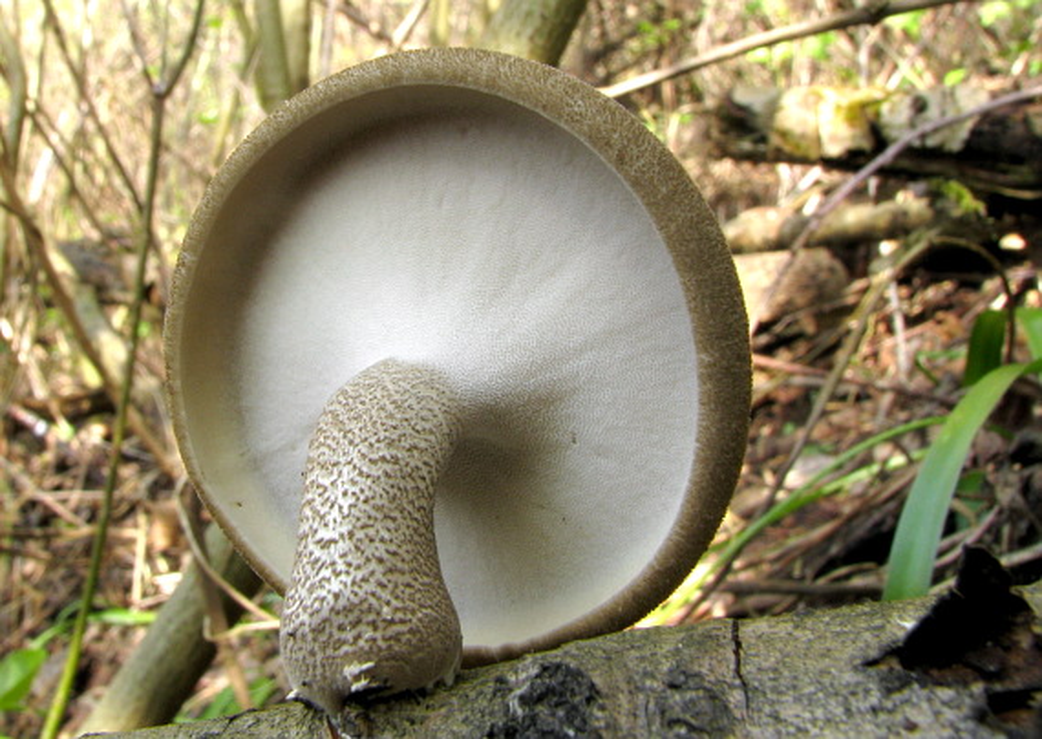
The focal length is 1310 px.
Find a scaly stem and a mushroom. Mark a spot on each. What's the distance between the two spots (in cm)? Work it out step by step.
Scaly stem: at (372, 544), depth ≈ 15.3 cm
Mushroom: at (456, 368), depth ≈ 17.8 cm
Offset in the image plane ≈ 2.2 cm
Depth offset = 17.8 - 15.3 = 2.5 cm
Distance = √(offset in the image plane² + depth offset²) = √(2.2² + 2.5²) = 3.3 cm
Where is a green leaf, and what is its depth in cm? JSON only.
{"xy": [984, 346], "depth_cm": 24.4}
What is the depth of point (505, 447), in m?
0.180
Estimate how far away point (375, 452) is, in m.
0.162
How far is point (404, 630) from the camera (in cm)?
14.6
